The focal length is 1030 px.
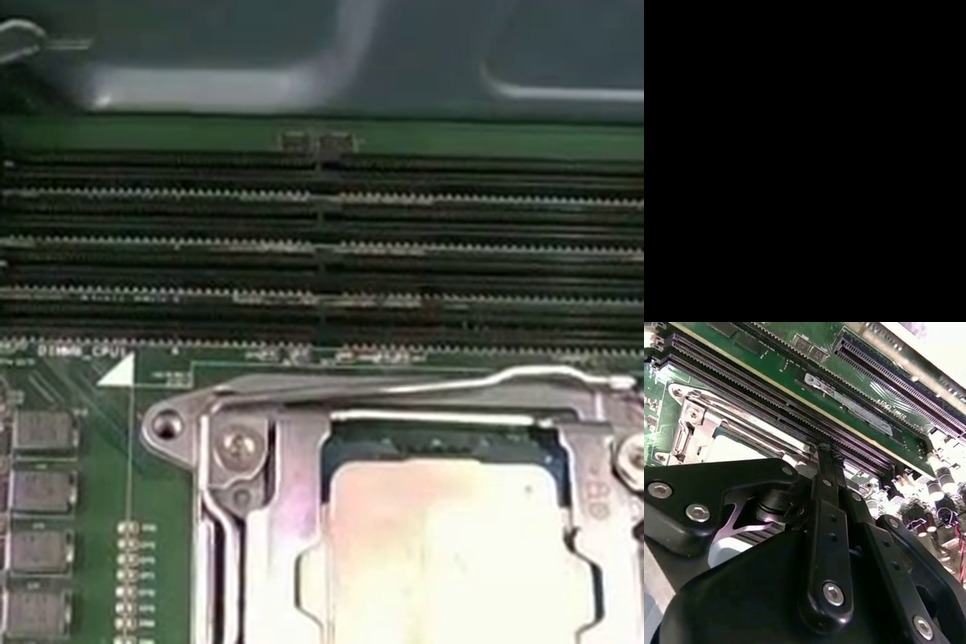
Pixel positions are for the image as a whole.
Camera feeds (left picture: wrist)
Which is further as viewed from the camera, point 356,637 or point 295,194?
point 295,194

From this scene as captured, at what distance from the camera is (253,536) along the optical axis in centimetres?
17.1

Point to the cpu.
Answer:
(454,601)

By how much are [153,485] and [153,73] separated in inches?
3.11

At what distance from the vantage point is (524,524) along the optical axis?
6.96 inches

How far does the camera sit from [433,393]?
187 millimetres

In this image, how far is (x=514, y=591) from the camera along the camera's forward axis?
6.80 inches

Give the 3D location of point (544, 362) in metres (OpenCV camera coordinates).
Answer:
(0.039, 0.008, 0.194)

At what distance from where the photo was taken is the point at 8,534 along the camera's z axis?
164 mm

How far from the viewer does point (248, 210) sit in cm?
19.2

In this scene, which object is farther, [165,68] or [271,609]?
[165,68]

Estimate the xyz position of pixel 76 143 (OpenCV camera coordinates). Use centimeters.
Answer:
(-4.7, -3.5, 19.4)

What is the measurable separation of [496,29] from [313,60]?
32 mm

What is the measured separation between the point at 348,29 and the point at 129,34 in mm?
39

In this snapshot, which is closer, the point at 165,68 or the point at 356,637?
the point at 356,637

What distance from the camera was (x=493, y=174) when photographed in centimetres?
20.3

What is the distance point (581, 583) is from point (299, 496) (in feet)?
0.16

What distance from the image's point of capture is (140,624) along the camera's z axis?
6.62 inches
